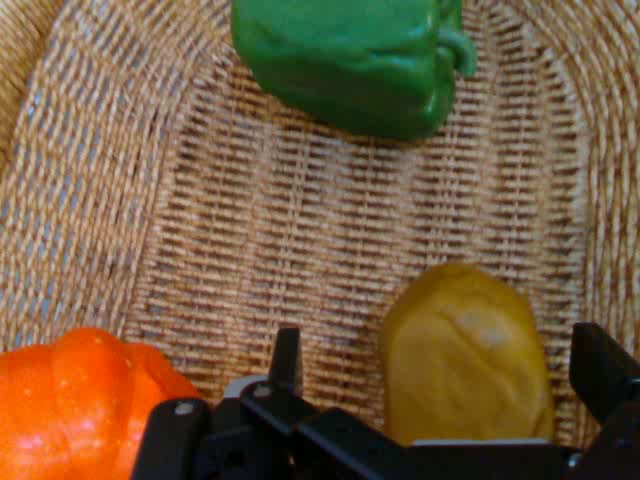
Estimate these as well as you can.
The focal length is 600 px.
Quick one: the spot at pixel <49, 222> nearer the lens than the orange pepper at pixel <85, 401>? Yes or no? no
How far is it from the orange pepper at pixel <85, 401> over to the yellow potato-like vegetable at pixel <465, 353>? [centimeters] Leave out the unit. 10.6
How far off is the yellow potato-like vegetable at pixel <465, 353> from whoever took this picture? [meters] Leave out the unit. 0.173
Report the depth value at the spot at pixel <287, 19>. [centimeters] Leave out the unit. 21.0
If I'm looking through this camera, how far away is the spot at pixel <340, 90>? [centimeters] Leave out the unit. 22.0
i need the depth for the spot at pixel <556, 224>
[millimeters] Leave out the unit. 232
